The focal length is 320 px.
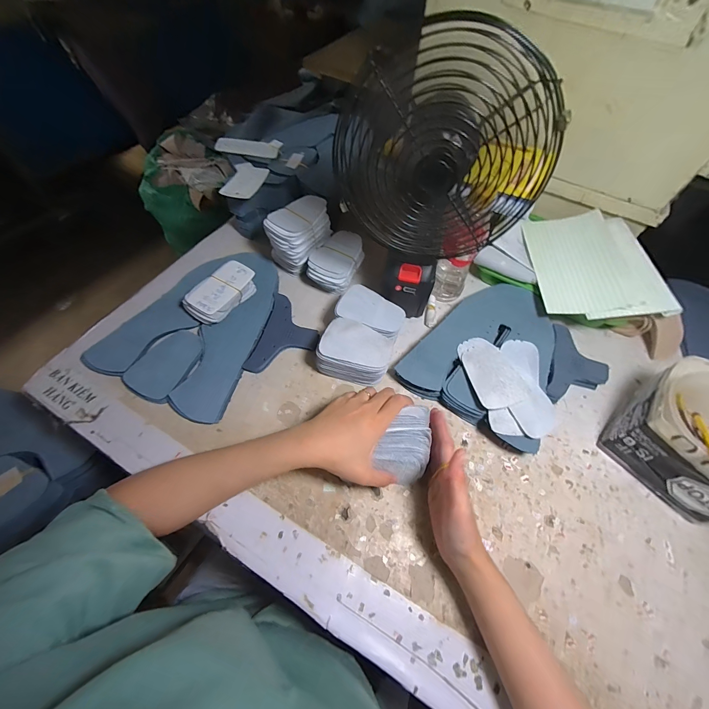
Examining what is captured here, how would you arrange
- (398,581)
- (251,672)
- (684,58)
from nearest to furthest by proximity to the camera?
(251,672), (398,581), (684,58)

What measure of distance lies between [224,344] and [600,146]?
2.117 ft

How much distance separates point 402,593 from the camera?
0.33 metres

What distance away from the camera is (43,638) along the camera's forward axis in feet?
0.61

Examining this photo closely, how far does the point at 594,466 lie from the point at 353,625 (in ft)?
1.15

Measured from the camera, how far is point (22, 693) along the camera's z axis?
0.16 meters

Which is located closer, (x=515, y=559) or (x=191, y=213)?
(x=515, y=559)

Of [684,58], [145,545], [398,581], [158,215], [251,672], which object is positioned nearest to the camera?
[251,672]

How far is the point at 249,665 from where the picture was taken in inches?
9.25

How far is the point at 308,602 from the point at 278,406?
0.719ft

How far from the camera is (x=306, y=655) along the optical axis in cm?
28.3

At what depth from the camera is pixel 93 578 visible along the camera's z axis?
230mm

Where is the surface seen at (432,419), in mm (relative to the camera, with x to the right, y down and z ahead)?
(96, 80, 390)

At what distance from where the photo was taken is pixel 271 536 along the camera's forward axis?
35.5 cm

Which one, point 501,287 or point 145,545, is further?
point 501,287

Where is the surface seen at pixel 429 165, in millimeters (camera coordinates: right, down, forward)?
(72, -180, 302)

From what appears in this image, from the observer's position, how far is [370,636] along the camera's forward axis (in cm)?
31.5

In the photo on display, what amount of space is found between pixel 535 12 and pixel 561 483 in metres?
0.62

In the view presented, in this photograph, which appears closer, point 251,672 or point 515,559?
point 251,672

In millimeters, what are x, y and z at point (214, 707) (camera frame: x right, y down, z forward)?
(-86, 216, 194)

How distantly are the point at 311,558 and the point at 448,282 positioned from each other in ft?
1.43

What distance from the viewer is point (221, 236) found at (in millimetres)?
610

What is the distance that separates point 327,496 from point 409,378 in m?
0.18
